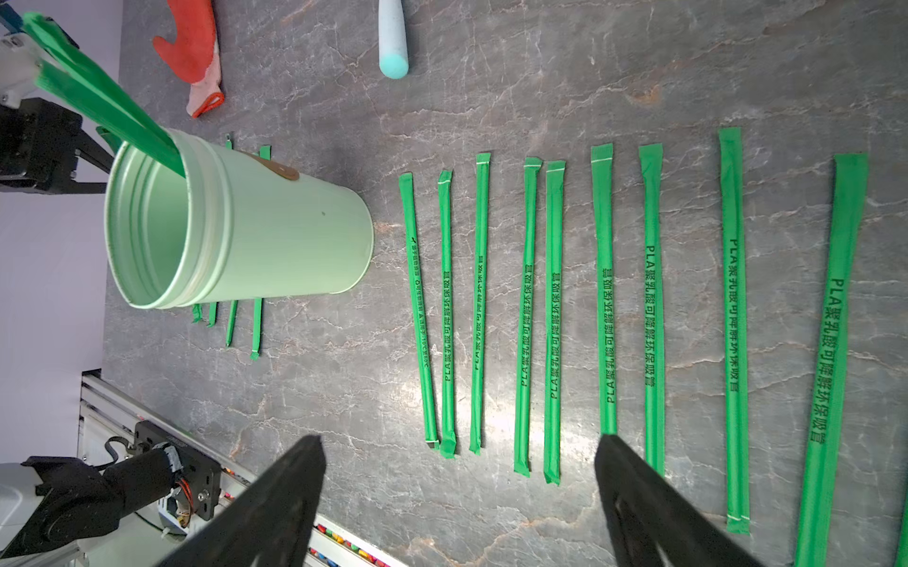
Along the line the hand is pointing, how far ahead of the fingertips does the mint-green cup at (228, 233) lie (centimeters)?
The mint-green cup at (228, 233): 11.8 cm.
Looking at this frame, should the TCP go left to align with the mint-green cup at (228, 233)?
Yes.
